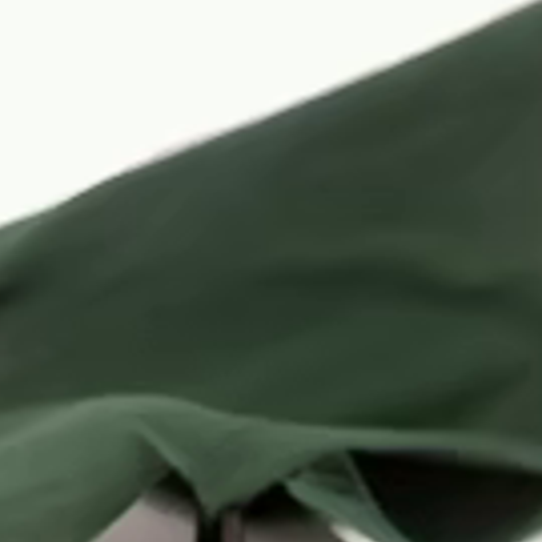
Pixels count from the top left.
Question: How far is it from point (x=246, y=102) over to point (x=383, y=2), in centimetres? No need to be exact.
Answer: 6

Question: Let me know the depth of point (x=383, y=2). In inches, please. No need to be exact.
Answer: 13

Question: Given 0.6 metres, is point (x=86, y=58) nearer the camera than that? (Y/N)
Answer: Y

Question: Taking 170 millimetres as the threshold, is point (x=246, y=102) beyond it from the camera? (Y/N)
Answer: Y

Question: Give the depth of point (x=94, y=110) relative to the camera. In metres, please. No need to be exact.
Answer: 0.40

